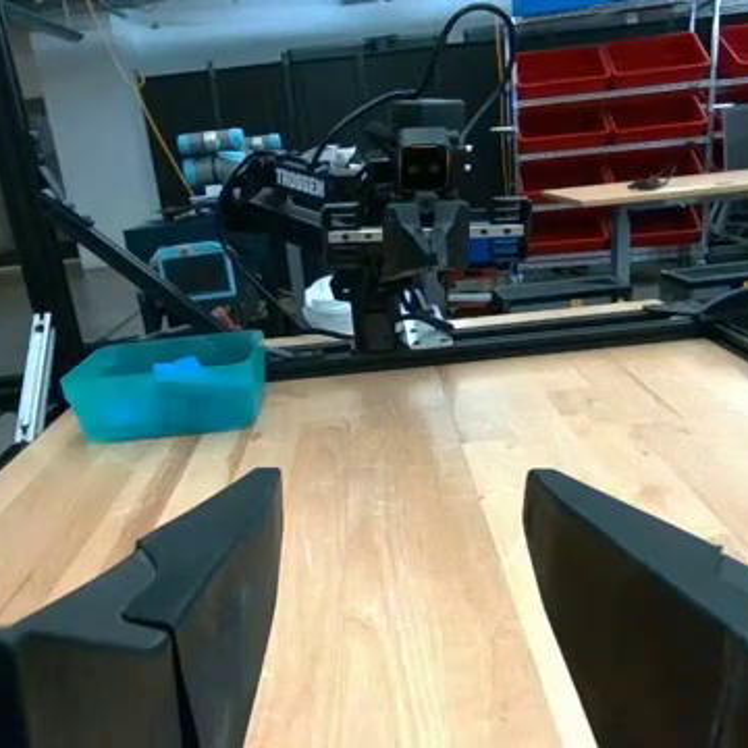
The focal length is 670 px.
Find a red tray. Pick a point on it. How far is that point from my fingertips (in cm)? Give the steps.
Where the fingertips would meet: pixel (413, 492), depth: about 10.9 cm
Red tray: pixel (651, 61), depth: about 399.0 cm
Ahead = object depth - fingertip depth = 399.0 - 10.9 = 388.1 cm
Right of the fingertips: about 180.5 cm
Down from the fingertips: about -191.4 cm
Distance = sqrt(ahead^2 + right^2 + down^2) = sqrt(388.1^2 + 180.5^2 + (-191.4)^2) = 468.9 cm
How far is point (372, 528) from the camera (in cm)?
45.6
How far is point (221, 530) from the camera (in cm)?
7.9
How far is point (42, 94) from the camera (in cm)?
455.9
